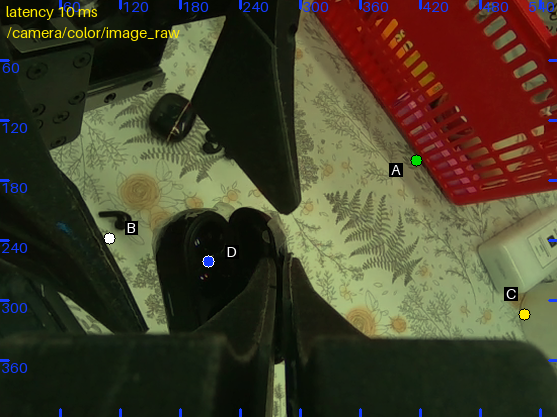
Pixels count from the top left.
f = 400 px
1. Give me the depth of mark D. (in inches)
5.8 in
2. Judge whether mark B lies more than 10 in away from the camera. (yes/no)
Yes
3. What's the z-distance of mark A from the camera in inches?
21.9 in
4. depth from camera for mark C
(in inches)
21.6 in
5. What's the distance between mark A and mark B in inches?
16.1 in
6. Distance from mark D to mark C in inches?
22.2 in
